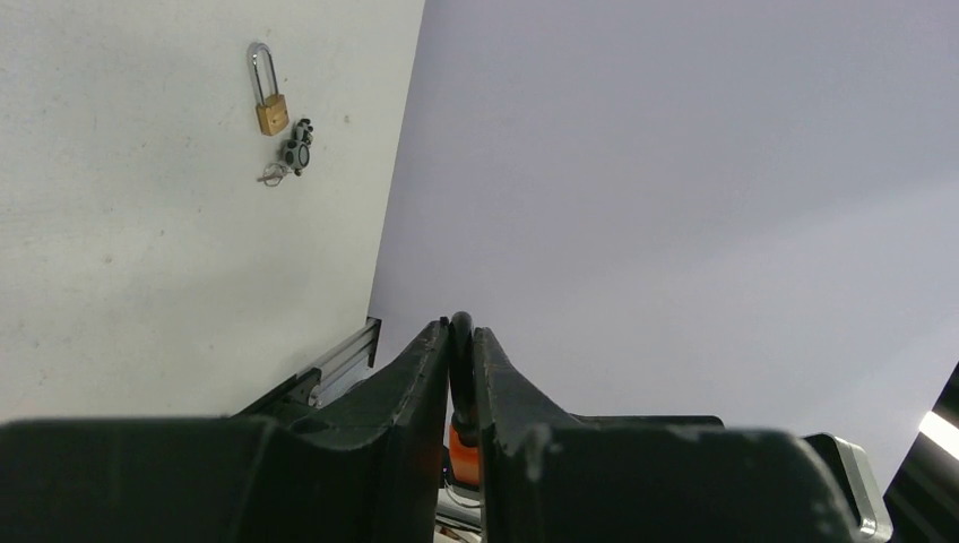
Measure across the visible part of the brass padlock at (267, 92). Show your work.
True span ≈ 7.4 cm
Edges: (258, 42), (276, 133)
Apparent span = √((276 − 258)² + (133 − 42)²) = 93 px
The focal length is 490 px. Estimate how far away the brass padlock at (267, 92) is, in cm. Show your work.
Depth = focal length × true span ÷ apparent span = 490 × 7.4 ÷ 93 = 39.0 cm
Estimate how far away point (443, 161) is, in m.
0.789
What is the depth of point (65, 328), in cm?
29.8
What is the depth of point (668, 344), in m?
0.797
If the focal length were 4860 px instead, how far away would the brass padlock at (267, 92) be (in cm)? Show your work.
Depth = focal length × true span ÷ apparent span = 4860 × 7.4 ÷ 93 = 386.7 cm
